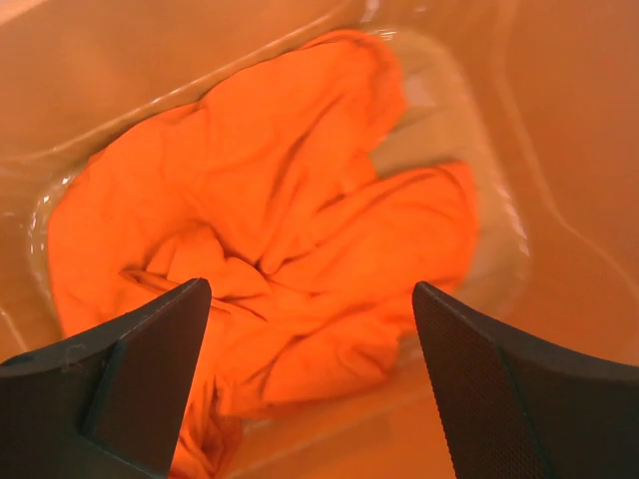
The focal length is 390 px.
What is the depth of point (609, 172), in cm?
19.9
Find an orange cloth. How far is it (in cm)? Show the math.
Position in the image: (245, 189)
Opposite edges: (185, 106), (346, 393)
Size in pixels = sqrt((346 - 185)**2 + (393 - 106)**2) = 329 px
Physical size ~ 23.4 cm
Depth = focal length * physical size / size in pixels = 390 * 23.4 / 329 = 27.7 cm
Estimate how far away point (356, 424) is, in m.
0.262
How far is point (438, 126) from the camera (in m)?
0.286
